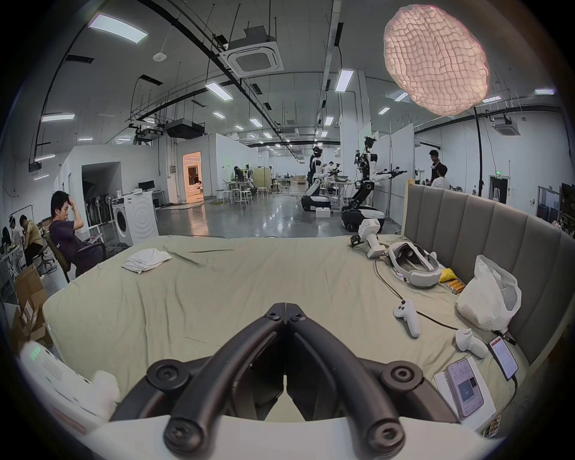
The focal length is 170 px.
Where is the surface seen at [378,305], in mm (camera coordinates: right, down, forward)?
(285, 235, 453)

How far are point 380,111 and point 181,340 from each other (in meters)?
8.12

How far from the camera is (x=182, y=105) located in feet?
15.47

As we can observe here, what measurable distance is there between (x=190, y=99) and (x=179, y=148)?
2.35 m

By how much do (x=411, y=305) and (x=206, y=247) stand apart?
1011 mm

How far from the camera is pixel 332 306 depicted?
471mm

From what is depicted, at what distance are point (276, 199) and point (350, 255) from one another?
202.18 inches

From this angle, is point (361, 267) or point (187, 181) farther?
point (187, 181)

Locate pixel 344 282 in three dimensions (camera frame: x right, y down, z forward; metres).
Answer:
(0.209, 0.194, 0.586)

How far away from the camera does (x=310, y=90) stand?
5.07 metres

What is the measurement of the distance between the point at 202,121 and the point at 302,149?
456.9 centimetres

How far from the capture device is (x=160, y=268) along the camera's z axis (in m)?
0.66

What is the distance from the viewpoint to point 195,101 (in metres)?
4.74

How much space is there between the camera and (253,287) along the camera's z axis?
57.4 cm

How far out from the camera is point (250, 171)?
647.2 centimetres

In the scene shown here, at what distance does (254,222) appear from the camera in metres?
3.44

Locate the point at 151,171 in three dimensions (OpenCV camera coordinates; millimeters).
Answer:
(-5799, -2496, 5406)

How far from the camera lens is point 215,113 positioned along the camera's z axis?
18.710 feet

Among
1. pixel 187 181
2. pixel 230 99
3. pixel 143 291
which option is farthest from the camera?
pixel 187 181

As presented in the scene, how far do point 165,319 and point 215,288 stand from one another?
0.716 ft

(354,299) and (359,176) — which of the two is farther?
(359,176)

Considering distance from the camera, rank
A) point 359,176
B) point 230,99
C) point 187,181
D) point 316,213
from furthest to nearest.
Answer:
point 187,181
point 230,99
point 316,213
point 359,176

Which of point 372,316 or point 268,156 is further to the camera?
point 268,156
